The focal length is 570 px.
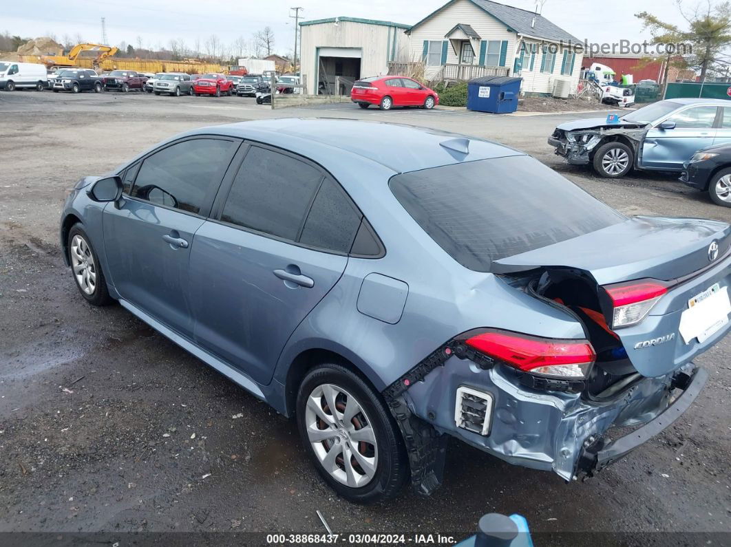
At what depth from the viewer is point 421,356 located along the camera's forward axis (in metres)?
2.25

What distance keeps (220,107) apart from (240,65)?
159 feet

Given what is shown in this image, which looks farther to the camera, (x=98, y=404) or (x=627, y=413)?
(x=98, y=404)

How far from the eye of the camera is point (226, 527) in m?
2.57

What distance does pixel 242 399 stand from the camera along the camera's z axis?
3580mm

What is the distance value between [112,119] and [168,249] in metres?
18.5

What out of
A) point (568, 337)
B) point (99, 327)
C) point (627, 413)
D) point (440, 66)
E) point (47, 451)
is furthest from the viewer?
point (440, 66)

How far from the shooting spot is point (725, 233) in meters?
2.70

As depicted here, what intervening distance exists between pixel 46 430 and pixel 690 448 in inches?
143

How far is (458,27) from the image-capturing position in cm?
3578

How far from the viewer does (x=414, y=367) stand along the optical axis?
2.28 m

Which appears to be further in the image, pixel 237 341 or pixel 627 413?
pixel 237 341

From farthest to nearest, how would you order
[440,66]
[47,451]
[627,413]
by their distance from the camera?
[440,66] > [47,451] > [627,413]

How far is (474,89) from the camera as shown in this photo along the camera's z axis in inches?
1123

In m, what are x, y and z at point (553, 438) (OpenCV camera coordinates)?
(0.69, 0.61, 2.10)

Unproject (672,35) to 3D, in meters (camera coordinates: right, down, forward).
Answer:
(19.80, -15.38, 36.84)

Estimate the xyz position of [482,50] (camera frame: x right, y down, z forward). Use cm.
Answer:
(733, -1393, 3566)

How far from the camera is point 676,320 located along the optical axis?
226 centimetres

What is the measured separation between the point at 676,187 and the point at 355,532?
11233 millimetres

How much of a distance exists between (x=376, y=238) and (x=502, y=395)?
879 mm

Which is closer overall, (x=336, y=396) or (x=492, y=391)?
(x=492, y=391)

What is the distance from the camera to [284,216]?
2.97m

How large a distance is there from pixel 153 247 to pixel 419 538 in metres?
2.38
